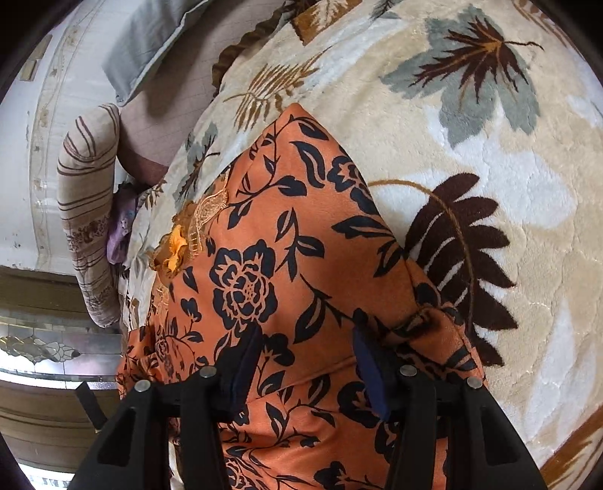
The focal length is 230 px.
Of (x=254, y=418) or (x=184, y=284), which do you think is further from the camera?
(x=184, y=284)

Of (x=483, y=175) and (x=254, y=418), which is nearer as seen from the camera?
(x=483, y=175)

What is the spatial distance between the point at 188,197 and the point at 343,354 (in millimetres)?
309

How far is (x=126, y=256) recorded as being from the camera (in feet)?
1.686

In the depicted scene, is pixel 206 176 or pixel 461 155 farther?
pixel 206 176

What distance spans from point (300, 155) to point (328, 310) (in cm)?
10.6

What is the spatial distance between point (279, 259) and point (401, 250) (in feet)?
0.262

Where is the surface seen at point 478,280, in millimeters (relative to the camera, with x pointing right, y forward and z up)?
(84, 90, -7)

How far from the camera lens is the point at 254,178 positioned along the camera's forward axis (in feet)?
0.583

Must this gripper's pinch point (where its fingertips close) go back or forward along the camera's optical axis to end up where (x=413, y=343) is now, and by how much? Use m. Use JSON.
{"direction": "back", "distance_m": 0.032}

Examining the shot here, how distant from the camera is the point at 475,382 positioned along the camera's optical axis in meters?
0.062

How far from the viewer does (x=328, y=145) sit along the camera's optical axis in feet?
0.465

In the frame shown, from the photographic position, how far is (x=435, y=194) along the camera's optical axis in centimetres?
10.8

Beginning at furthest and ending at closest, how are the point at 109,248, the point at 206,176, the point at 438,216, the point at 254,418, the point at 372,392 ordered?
the point at 109,248 → the point at 206,176 → the point at 254,418 → the point at 438,216 → the point at 372,392

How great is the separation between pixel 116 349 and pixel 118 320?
0.974ft

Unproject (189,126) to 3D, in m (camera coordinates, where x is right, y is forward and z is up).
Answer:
(-0.233, 0.360, 0.278)

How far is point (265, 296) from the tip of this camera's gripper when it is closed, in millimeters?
44

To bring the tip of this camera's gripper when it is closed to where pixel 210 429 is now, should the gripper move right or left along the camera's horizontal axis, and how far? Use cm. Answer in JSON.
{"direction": "left", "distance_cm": 2.8}

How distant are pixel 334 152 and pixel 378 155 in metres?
0.029

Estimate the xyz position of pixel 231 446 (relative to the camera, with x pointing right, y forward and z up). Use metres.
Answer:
(-0.065, 0.148, -0.158)

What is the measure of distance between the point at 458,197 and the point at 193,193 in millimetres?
316

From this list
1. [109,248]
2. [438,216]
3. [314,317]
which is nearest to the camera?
[438,216]

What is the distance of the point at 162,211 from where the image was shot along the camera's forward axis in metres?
0.389

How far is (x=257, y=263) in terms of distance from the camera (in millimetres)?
167

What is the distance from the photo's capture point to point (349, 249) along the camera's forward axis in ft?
0.410

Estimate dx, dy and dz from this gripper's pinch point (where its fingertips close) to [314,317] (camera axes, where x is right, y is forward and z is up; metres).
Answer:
(0.004, 0.004, 0.006)

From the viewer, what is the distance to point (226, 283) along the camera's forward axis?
0.595 feet
